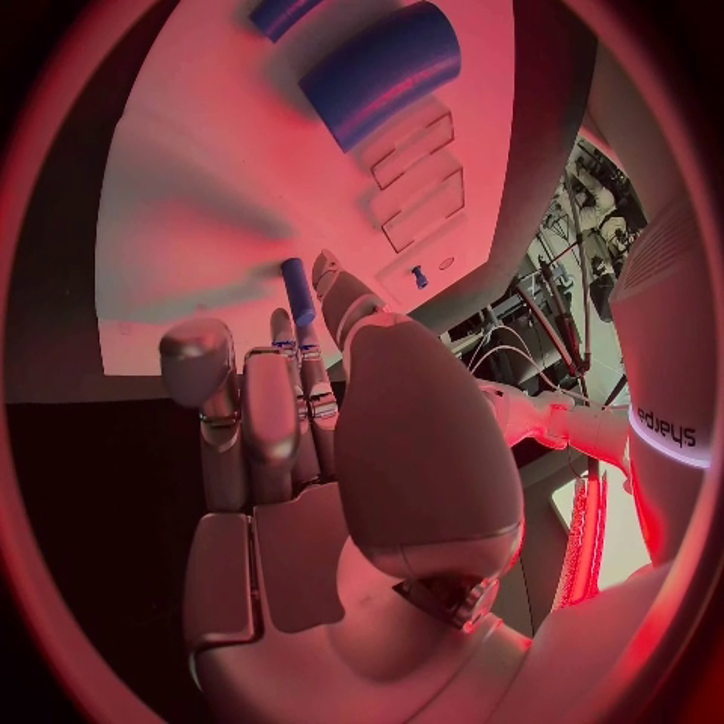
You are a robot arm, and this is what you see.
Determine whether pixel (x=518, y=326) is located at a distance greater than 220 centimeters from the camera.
No.
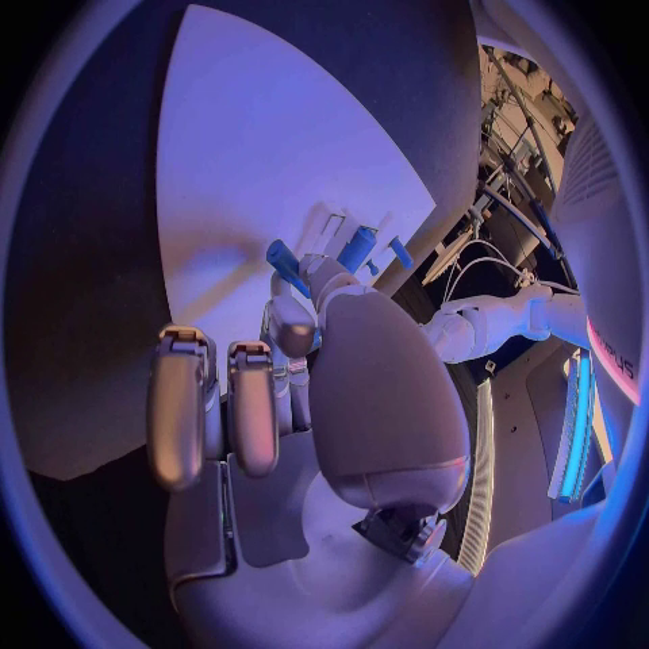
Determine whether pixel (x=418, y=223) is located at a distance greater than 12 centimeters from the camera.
Yes.
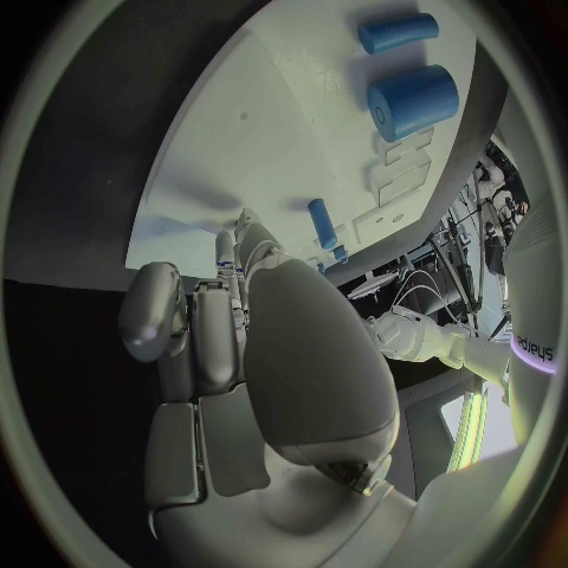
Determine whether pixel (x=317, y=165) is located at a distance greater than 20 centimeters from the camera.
No.
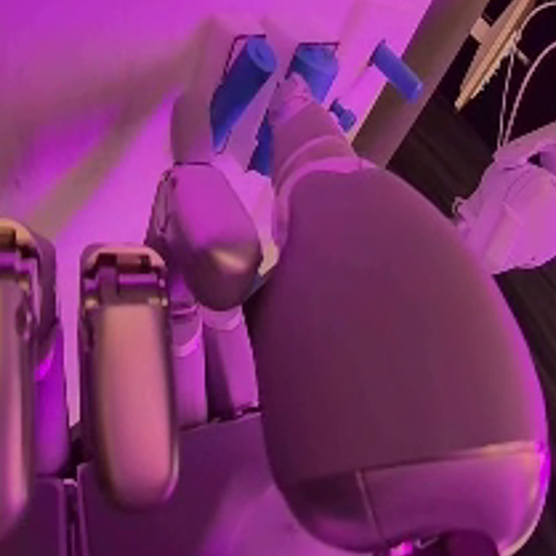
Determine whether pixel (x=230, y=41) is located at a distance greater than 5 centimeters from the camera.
Yes.
